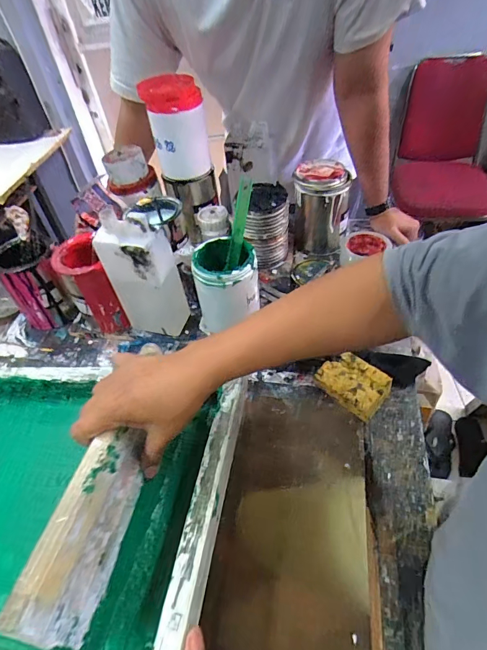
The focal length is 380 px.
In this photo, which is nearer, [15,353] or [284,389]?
[284,389]

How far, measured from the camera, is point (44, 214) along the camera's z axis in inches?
69.15

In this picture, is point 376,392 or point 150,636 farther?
point 376,392

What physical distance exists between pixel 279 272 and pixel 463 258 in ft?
1.534

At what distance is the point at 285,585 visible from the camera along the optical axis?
602 mm

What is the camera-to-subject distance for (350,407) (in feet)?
1.765

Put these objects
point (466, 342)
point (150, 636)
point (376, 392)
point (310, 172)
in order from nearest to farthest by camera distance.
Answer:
1. point (466, 342)
2. point (150, 636)
3. point (376, 392)
4. point (310, 172)

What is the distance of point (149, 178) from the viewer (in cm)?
77.0

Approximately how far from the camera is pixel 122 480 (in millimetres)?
369

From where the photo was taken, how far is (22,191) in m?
1.638

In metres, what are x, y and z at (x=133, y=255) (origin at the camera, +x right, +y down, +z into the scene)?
(-0.157, -0.099, 0.539)

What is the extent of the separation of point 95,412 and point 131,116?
0.731 m

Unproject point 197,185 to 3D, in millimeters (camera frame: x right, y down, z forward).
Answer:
(-94, -283, 770)

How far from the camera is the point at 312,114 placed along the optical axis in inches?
34.04

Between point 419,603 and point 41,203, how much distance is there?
1.926 metres

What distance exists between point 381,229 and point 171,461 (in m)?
0.666

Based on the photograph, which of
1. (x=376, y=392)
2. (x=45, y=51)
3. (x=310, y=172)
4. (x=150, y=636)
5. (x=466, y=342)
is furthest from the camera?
(x=45, y=51)

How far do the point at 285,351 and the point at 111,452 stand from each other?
19.0 centimetres

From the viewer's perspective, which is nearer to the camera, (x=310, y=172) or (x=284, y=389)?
(x=284, y=389)

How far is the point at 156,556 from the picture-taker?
1.320 ft

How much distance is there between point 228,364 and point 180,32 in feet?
2.087

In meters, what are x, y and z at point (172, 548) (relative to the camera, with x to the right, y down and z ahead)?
(-0.077, 0.243, 0.412)

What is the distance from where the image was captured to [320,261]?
2.570ft
